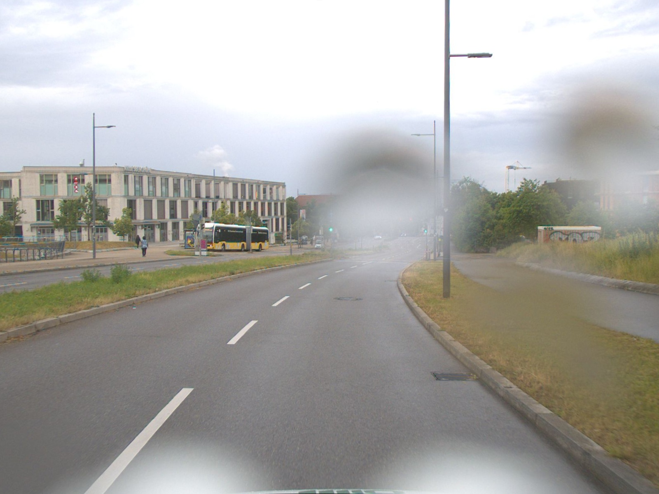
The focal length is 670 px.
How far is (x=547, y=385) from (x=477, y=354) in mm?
1953

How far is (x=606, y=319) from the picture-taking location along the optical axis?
1224cm

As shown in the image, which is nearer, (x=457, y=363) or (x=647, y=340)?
(x=457, y=363)

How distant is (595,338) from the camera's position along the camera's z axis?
32.3 ft

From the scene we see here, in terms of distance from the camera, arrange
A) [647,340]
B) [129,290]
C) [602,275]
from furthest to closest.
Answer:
[602,275] > [129,290] > [647,340]

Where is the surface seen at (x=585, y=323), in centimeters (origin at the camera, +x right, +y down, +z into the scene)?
(440, 126, 1155)

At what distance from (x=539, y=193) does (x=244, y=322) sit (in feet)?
198

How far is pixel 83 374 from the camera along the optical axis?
7646mm

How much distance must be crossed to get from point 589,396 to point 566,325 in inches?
201

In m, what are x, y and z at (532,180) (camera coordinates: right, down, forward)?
(20.92, -6.59, 69.06)

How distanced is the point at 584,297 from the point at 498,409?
35.8ft

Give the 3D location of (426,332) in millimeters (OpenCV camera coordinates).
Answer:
(1714, 1446, 11854)

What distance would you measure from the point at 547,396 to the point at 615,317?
680cm

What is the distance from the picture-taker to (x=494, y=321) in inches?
470

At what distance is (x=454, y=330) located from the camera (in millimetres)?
11038

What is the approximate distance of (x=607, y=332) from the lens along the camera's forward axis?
10434mm

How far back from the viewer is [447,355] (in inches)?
377

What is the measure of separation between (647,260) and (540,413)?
51.8 ft

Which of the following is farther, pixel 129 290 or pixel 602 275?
pixel 602 275

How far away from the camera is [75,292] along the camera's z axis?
15995mm

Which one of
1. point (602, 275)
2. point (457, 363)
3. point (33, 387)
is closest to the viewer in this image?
point (33, 387)

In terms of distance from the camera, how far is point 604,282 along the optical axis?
20.9 m

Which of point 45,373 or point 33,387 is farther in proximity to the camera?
point 45,373
